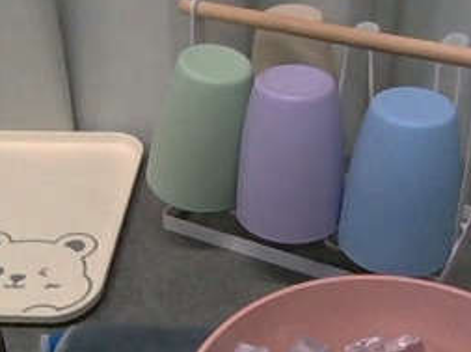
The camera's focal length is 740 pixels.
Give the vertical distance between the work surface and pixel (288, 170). It's 0.109 meters up.
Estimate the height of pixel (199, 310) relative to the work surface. It's 0.000 meters up.
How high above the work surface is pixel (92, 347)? Its height is 0.019 meters.
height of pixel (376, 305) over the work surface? It's 0.085 meters up.
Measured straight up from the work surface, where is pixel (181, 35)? Its height is 0.133 meters.
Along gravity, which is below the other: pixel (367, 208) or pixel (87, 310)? It's pixel (87, 310).
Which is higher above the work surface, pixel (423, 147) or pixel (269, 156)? Pixel (423, 147) is higher.
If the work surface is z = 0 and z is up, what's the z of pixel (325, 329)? It's 0.077 meters up.
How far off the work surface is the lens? It's 0.354 meters up.
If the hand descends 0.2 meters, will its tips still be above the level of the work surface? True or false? True.
